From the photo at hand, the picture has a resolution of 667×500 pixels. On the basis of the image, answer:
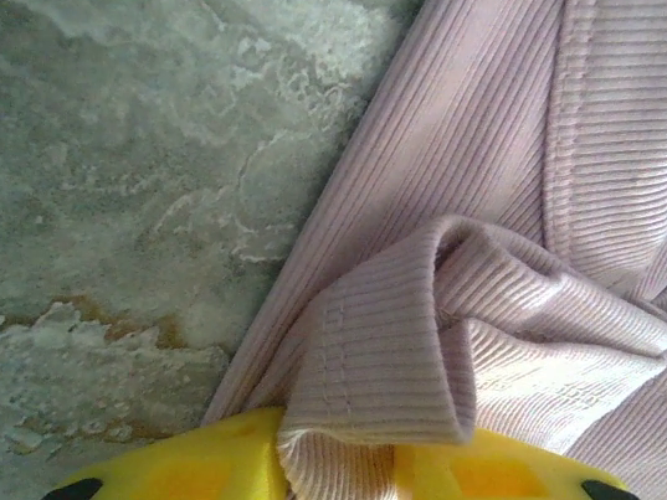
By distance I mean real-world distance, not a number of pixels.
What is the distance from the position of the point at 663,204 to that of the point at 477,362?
0.05m

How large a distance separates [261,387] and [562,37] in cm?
8.0

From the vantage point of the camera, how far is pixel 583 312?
3.55 inches

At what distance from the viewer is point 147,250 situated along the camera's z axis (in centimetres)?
6.9

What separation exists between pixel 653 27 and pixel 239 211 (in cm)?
7.5

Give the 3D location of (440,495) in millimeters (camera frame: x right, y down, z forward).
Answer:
(13, 31, 60)

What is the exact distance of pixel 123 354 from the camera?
74 millimetres

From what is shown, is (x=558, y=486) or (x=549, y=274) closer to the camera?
(x=558, y=486)

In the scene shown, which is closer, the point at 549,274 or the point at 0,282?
the point at 0,282

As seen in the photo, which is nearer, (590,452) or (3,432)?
(3,432)

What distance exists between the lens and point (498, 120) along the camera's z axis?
8.4cm

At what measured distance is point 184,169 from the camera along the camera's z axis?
0.218 ft

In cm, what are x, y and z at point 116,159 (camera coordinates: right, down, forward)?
(-2.8, -1.1, 6.1)

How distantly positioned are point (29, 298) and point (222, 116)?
3.5 cm

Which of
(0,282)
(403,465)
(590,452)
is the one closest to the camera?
(0,282)

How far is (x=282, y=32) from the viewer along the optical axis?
0.07m

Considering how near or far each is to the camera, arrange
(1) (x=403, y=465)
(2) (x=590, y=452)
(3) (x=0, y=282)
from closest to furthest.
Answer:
1. (3) (x=0, y=282)
2. (1) (x=403, y=465)
3. (2) (x=590, y=452)

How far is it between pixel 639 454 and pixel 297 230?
0.12 metres

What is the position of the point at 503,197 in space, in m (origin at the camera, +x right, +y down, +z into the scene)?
(0.032, -0.010, 0.090)

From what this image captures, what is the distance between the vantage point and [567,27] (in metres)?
0.08

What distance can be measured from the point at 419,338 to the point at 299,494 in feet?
0.11

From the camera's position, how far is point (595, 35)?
81 millimetres

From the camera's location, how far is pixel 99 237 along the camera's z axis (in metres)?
0.07
